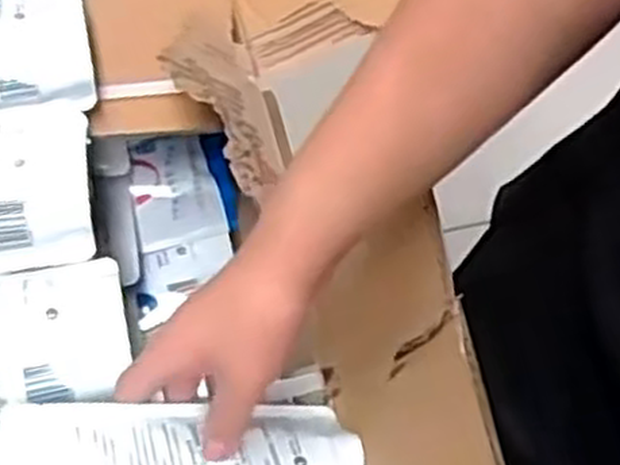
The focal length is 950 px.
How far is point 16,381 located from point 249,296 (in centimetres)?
15.6

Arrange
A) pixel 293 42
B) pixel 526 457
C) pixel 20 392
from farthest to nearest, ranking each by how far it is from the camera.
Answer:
pixel 293 42, pixel 20 392, pixel 526 457

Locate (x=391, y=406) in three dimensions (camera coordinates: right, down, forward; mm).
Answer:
(45, 96, 532)

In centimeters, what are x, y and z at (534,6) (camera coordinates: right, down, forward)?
(9.4, -9.5, 39.8)

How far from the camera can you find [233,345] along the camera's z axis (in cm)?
48.3

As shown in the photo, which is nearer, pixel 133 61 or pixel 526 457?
pixel 526 457

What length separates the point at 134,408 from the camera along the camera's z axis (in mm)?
537

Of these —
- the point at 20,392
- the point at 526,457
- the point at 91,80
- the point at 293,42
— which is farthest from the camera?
the point at 293,42

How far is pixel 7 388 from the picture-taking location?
1.736 ft

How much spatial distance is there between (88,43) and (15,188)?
0.12 meters

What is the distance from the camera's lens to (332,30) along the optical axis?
676 mm

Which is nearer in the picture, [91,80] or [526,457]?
[526,457]

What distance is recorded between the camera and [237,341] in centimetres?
48.2

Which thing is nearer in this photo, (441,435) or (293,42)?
(441,435)

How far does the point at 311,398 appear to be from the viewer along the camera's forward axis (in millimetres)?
591

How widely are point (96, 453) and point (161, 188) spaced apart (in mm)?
299

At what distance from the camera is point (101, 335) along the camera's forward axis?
0.55 metres

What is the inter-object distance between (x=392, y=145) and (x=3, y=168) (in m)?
0.26

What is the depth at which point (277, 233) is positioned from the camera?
1.488 ft

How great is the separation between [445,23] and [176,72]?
0.802 feet

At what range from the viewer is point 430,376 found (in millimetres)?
497

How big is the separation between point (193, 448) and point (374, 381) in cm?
10.8

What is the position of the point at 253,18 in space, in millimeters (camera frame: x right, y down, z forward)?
(-42, -158, 693)
